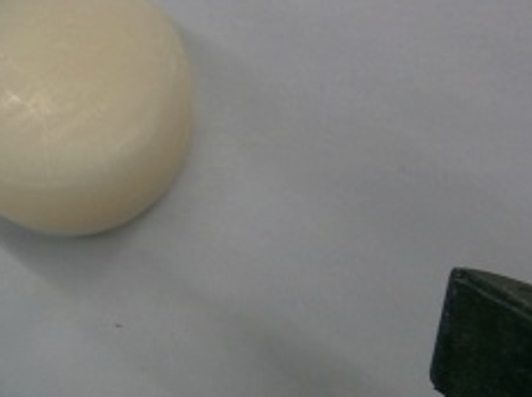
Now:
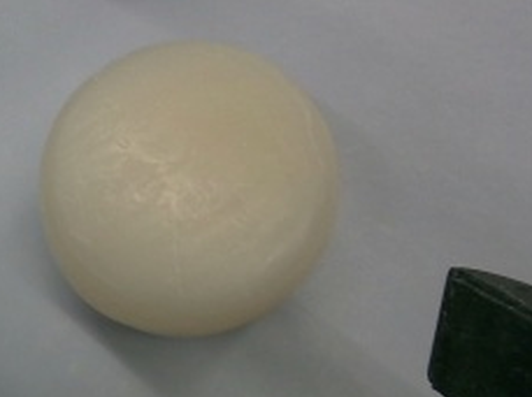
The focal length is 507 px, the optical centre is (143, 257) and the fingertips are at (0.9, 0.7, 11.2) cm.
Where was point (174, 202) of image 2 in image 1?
[43, 101]
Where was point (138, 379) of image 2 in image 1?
[41, 278]
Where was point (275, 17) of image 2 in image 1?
out of view
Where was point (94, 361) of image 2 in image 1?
[2, 266]
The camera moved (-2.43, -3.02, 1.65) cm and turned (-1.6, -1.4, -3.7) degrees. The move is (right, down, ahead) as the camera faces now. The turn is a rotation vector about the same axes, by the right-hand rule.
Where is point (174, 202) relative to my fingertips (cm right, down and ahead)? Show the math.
Match in image 1: (43, 101)
Lens distortion: small
Without the rotation = (43, 101) rotated by (1.6, 1.4, 3.7) degrees = (66, 80)
Shift in y = 80 - 202 = -122 px
Pixels from centre = 80 - 257 = -177 px
Depth = (focal length * move down - pixels from centre * move ahead) / shift = (507 * (-3.02) - (-177) * 1.65) / (-122) = (-1531.14 - (-292.05)) / (-122) = -1239.09 / (-122) = 10.2 cm
Right of the camera = (x - centre x) * depth / focal length = (174 - 143) * 10.2 / 507 = 0.6 cm
Down from the camera = (y - centre y) * depth / focal length = (202 - 257) * 10.2 / 507 = -1.1 cm
Offset = (right, down, depth) - fingertips = (0.6, -1.1, 10.2) - (0.9, 0.7, 11.2) = (-0.3, -1.8, -1.0) cm
Would the fingertips close on that exact spot? no
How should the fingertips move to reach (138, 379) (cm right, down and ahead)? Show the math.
Match in image 1: (41, 278)
Lens distortion: small
Without the rotation = (41, 278) rotated by (1.6, 1.4, 3.7) degrees = (53, 258)
Shift in y = 258 - 379 = -121 px
Pixels from centre = 258 - 257 = 1 px
Depth = (focal length * move down - pixels from centre * move ahead) / shift = (507 * (-3.02) - 1 * 1.65) / (-121) = (-1531.14 - 1.65) / (-121) = -1532.79 / (-121) = 12.7 cm
Right of the camera = (x - centre x) * depth / focal length = (138 - 143) * 12.7 / 507 = -0.1 cm
Down from the camera = (y - centre y) * depth / focal length = (379 - 257) * 12.7 / 507 = 3.1 cm
Offset = (right, down, depth) - fingertips = (-0.1, 3.1, 12.7) - (0.9, 0.7, 11.2) = (-1.0, 2.4, 1.5) cm
Would the fingertips close on that exact spot? no
